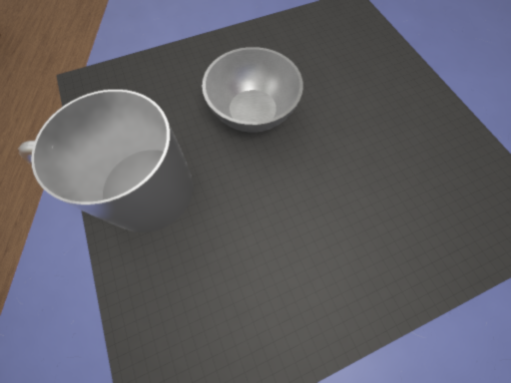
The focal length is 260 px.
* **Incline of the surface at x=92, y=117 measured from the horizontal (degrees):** 90
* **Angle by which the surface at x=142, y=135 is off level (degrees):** 88
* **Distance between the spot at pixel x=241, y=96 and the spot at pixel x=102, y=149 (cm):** 15.1
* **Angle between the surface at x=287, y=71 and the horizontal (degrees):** 75
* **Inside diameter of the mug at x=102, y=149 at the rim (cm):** 8.6
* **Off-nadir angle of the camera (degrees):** 22
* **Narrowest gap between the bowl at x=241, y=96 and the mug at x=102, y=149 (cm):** 4.6
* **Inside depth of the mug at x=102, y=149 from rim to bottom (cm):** 7.8
